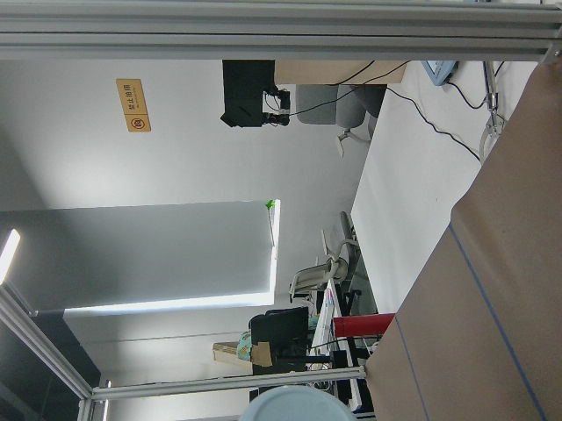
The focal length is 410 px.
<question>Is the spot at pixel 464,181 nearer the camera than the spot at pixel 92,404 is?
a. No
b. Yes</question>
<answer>b. Yes</answer>
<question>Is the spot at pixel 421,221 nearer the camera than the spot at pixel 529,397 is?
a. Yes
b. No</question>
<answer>b. No</answer>
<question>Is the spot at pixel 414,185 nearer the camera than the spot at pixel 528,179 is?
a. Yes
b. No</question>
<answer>b. No</answer>
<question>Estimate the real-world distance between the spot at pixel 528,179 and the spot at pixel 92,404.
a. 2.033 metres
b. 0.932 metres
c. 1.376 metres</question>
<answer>c. 1.376 metres</answer>
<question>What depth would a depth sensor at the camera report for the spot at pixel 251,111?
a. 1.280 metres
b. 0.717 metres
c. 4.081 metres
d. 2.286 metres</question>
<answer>a. 1.280 metres</answer>
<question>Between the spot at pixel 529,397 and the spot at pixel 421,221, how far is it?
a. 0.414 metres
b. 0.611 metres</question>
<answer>b. 0.611 metres</answer>
